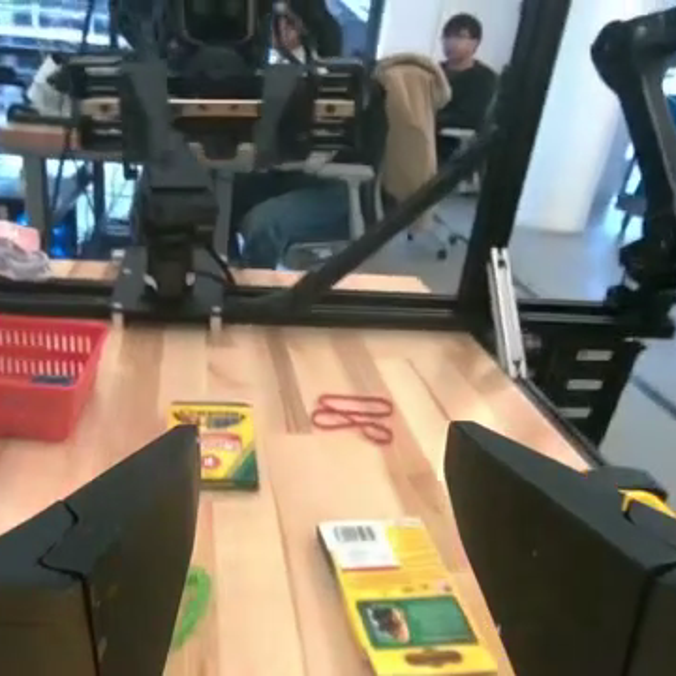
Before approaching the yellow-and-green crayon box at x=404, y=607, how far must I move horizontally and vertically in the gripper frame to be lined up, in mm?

63 right, then 205 down

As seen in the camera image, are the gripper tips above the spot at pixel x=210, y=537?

yes

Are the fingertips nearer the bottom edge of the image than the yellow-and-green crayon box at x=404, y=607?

no

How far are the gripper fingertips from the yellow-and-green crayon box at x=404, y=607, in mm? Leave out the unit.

279

